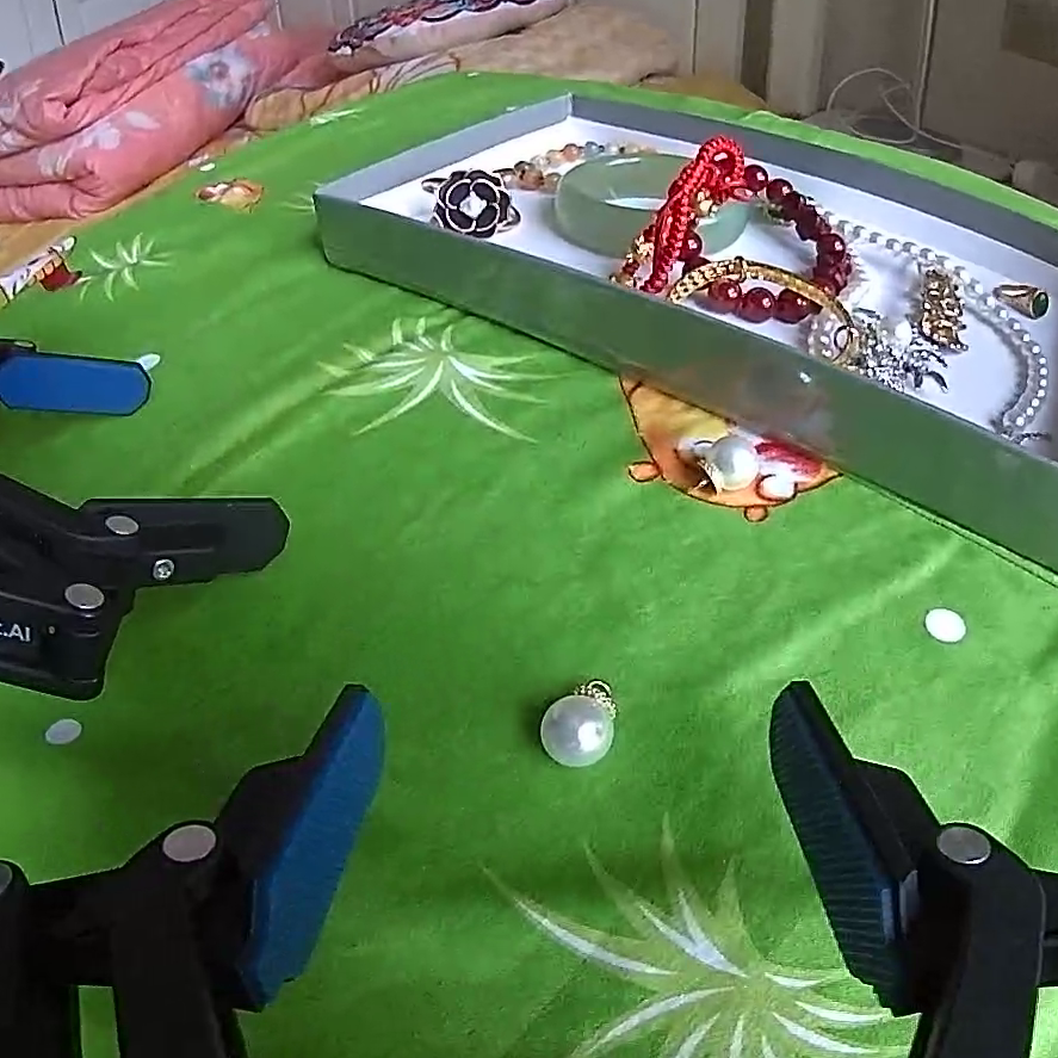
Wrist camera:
If the image were cropped to keep only x >= width / 2, would the part of the grey box at <693, 351> be cut out? Return JSON.
Answer: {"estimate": "no"}
Suppose a cable pulls the white pearl earring and the black flower brooch toward the lens at the same speed. Does the white pearl earring arrive first? Return JSON.
Answer: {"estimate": "yes"}
